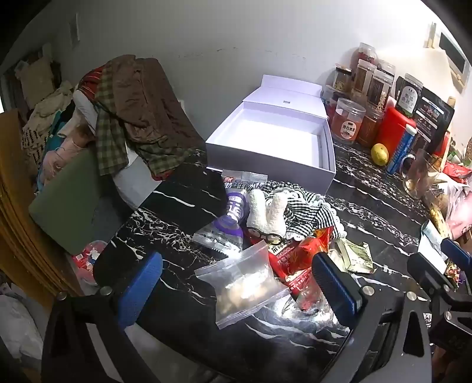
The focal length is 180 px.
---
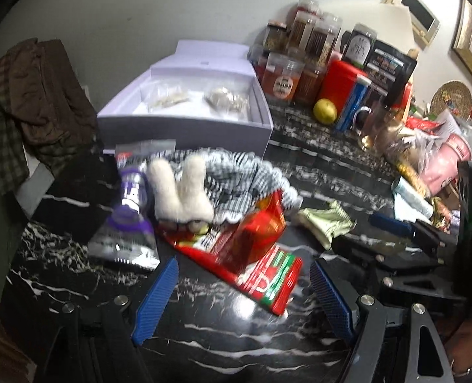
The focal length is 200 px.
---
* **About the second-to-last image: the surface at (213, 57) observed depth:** 0.59 m.
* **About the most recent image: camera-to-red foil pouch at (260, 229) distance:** 0.14 m.
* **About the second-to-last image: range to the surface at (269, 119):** 0.44 m.
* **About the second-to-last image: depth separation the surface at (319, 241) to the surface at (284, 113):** 0.22 m.
